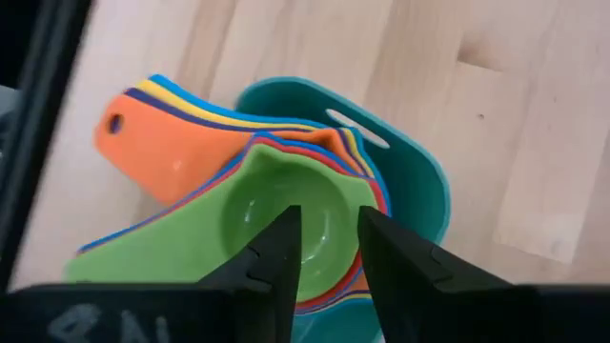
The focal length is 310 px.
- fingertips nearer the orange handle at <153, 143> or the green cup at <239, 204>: the green cup
